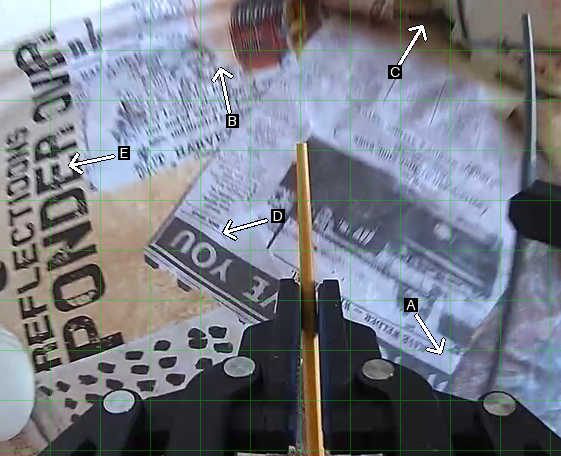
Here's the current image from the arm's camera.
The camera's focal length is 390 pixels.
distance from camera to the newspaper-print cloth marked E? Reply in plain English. Maybe 27.3cm.
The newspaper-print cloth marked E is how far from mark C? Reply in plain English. Looks like 38.9cm.
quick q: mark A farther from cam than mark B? no
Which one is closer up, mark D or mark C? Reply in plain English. It looks like mark D is nearer.
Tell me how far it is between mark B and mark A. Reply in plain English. The distance is about 28.9cm.
